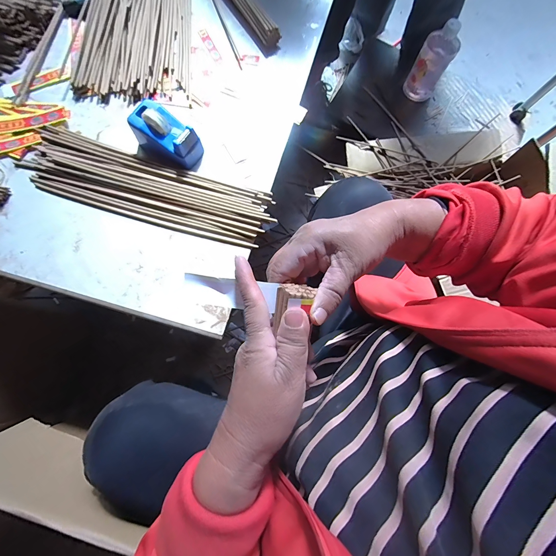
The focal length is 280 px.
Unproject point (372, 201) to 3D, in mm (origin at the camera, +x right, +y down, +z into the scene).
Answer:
(155, -125, 460)

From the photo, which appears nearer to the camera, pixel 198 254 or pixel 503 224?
pixel 503 224

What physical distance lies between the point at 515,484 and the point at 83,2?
829 mm

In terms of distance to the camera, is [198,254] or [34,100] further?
[34,100]

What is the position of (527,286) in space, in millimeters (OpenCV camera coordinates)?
(202, 7, 228)

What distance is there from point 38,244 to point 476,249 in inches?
21.69

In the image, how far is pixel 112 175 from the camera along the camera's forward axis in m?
0.432

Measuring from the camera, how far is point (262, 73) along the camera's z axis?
50.2 cm

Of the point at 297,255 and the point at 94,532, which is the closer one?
the point at 297,255

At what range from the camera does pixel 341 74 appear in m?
1.055

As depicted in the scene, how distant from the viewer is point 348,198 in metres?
0.458

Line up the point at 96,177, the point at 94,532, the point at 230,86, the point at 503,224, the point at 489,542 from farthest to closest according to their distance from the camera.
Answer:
the point at 230,86 > the point at 96,177 > the point at 94,532 > the point at 503,224 > the point at 489,542

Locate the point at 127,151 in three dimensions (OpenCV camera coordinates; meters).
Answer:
(-0.243, -0.204, 0.454)

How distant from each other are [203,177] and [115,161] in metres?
0.139

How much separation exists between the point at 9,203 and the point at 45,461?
15.31 inches

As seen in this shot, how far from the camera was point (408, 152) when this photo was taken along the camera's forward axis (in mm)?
703

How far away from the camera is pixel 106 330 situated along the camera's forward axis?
2.303 feet

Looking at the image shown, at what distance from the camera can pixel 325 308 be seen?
0.211m

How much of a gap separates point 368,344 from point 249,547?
0.171 meters

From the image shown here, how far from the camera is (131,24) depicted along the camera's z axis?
1.638 ft

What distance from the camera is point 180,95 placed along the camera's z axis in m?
0.482

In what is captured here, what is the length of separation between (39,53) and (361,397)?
2.405ft

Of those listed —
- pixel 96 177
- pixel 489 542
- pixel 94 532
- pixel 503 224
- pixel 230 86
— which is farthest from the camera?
pixel 230 86
